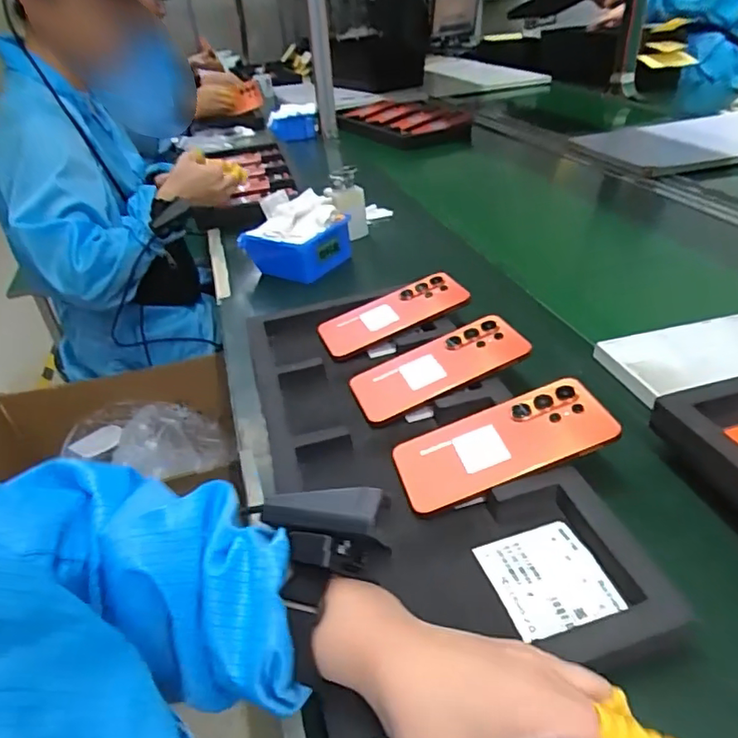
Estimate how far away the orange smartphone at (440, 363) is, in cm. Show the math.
Edges: (358, 405), (517, 332)
True size across the line of sight ≈ 17.4 cm
Size in pixels = √((517 − 358)² + (405 − 332)²) = 175 px
Focal length ≈ 560 px
Distance from the camera = focal length × true size / size in pixels = 560 × 17.4 / 175 = 55.7 cm
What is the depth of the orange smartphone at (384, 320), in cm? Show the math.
Edges: (323, 345), (460, 284)
True size across the line of sight ≈ 17.5 cm
Size in pixels = √((460 − 323)² + (345 − 284)²) = 150 px
Distance from the camera = focal length × true size / size in pixels = 560 × 17.5 / 150 = 65.3 cm
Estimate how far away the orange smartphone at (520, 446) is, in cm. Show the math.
Edges: (402, 485), (602, 404)
True size across the line of sight ≈ 17.7 cm
Size in pixels = √((602 − 402)² + (485 − 404)²) = 216 px
Distance from the camera = focal length × true size / size in pixels = 560 × 17.7 / 216 = 45.9 cm
